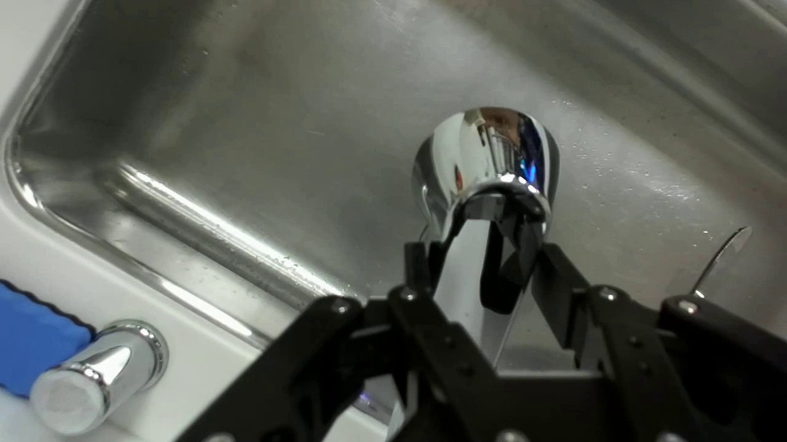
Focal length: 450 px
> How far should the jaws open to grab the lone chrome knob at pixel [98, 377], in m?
Just about 0.041 meters.
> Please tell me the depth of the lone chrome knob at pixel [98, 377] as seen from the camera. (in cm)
Looks like 26.6 centimeters.
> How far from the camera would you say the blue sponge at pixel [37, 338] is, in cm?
Close to 30.0 centimeters.
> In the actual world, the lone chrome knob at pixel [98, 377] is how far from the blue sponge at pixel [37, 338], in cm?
Approximately 7.4 centimeters.
